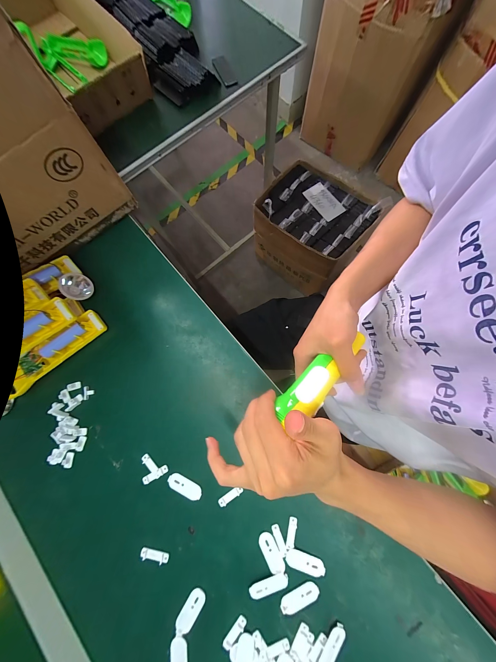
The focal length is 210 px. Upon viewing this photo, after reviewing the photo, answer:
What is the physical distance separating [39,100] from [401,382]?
1.674 ft

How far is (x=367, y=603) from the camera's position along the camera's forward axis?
271 mm

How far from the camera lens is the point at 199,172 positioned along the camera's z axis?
1.347m

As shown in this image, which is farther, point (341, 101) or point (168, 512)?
point (341, 101)

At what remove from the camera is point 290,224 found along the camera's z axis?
821 mm

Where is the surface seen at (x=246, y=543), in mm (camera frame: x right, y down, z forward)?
(-2, 285, 288)

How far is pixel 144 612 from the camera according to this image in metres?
0.272

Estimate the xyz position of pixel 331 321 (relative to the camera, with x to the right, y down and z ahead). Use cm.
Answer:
(9.4, -1.0, 24.0)

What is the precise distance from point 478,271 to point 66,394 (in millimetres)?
514

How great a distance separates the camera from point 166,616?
10.79 inches

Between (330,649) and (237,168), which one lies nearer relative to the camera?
(330,649)

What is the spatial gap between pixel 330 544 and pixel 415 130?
5.413ft

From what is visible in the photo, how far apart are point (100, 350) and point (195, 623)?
385 mm

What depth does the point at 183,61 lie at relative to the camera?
46.9cm

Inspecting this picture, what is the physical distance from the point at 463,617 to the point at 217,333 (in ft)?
1.565

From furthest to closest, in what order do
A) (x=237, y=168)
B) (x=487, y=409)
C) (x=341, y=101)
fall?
(x=237, y=168)
(x=341, y=101)
(x=487, y=409)

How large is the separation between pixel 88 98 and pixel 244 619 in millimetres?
866

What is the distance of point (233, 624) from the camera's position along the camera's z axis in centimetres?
27.0

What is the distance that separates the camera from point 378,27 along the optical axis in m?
0.827

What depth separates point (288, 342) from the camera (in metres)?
0.499

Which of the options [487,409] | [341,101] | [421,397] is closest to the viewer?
[487,409]

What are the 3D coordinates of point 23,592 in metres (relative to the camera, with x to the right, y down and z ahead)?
(-0.301, 0.351, 0.286)

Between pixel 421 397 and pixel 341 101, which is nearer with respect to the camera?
pixel 421 397
